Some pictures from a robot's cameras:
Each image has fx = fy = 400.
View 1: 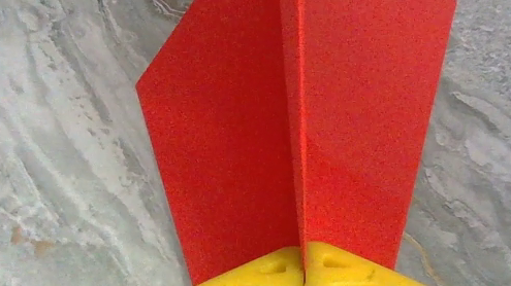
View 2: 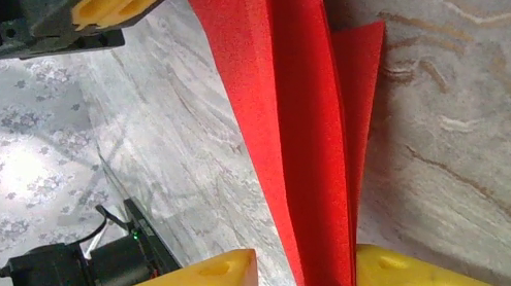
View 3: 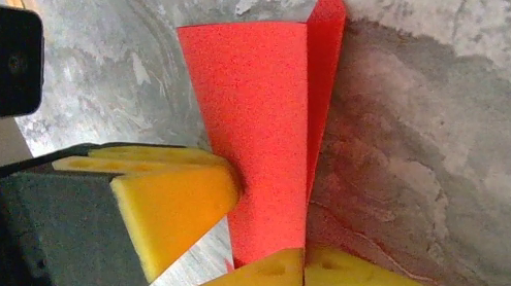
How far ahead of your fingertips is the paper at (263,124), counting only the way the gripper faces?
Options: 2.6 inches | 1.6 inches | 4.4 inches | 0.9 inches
1.6 inches
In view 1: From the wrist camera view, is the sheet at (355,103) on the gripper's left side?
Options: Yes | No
No
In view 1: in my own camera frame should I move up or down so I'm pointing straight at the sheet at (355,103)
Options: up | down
up
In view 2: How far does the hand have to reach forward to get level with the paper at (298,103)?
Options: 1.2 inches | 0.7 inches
0.7 inches
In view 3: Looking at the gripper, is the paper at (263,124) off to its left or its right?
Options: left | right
left
